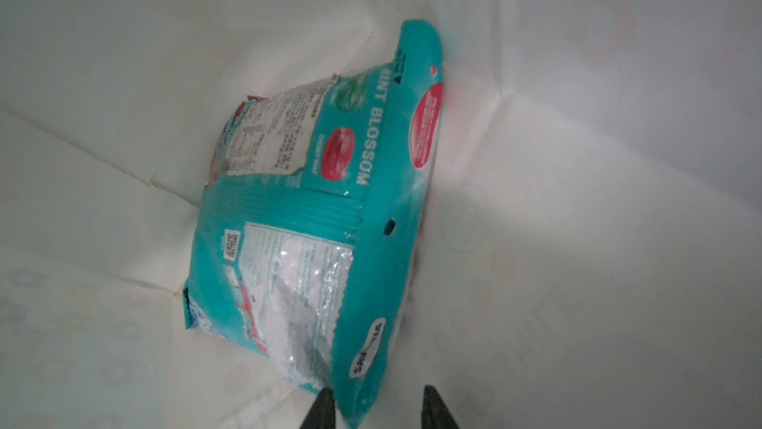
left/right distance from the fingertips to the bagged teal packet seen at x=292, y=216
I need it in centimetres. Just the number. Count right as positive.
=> -2.9
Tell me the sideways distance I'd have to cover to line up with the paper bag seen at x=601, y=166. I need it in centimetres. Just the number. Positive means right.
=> 8.7
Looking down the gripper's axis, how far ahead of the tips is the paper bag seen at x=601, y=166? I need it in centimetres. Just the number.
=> 4.5
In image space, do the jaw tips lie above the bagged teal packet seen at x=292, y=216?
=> no
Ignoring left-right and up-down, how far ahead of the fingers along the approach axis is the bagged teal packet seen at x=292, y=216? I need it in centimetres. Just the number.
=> 4.0
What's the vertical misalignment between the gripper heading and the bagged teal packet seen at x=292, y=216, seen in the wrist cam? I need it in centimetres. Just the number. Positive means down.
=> -4.4
